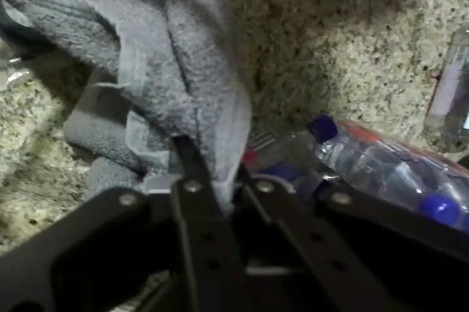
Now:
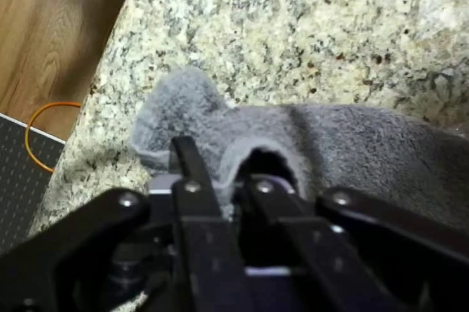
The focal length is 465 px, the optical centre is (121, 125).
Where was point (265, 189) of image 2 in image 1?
on the gripper
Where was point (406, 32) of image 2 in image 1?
out of view
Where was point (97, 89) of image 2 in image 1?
out of view
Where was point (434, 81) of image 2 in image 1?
out of view
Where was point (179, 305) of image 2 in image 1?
on the gripper
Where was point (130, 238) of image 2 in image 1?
on the gripper
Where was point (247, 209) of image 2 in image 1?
on the gripper
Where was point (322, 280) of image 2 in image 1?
on the gripper
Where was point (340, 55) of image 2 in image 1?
out of view
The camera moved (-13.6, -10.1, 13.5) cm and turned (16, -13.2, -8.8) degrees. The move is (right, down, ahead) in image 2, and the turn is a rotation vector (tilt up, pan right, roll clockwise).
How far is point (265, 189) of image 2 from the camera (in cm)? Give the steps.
Same point in image 1: it moves with the camera, so can't triangulate
Depth by eye ≈ 13.0 cm
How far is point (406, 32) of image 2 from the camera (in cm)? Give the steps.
Same point in image 1: out of view, so can't triangulate
Depth by eye ≈ 35.2 cm
